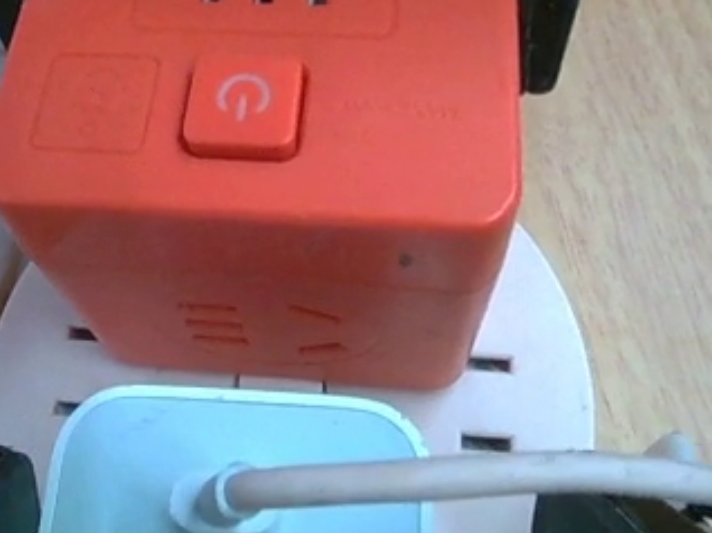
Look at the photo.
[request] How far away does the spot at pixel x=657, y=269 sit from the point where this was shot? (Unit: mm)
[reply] 185 millimetres
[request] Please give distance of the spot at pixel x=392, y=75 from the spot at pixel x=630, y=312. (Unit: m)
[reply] 0.104 metres
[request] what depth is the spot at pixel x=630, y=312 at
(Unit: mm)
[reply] 181 millimetres
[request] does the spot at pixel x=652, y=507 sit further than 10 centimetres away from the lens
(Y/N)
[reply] N
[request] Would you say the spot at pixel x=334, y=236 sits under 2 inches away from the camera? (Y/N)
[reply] N
